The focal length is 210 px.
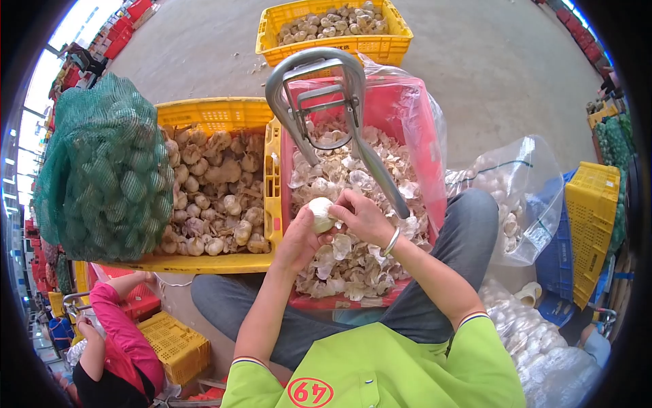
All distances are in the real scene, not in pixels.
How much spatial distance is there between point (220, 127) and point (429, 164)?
58.8 centimetres

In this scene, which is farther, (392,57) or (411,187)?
(392,57)

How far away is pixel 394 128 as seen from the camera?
58.3 cm

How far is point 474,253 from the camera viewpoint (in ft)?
0.96

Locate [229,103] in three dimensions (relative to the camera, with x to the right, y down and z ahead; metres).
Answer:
(-0.227, -0.248, 0.423)

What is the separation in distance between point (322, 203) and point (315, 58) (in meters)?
0.23

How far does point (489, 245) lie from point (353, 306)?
1.106ft

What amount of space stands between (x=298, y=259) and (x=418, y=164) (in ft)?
1.31

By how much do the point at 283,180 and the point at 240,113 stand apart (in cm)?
21.6

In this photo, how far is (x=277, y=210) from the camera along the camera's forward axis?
1.383 ft

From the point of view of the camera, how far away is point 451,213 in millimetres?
352

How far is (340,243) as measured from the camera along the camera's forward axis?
0.46 m

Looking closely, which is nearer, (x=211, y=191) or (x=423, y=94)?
(x=423, y=94)

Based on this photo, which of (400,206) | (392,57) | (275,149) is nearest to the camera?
(400,206)

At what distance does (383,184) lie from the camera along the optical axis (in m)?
0.30

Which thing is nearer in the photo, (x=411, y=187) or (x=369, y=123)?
(x=411, y=187)

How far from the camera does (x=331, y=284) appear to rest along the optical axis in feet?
1.44

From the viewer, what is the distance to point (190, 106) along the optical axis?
0.39m

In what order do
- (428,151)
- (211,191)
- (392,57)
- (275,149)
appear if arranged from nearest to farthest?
(275,149) → (428,151) → (211,191) → (392,57)

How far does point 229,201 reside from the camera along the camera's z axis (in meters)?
0.54

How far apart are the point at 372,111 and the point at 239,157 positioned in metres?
0.44

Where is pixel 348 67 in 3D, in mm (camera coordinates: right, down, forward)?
(29, -164, 206)

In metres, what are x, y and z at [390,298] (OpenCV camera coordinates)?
(0.161, 0.222, 0.456)
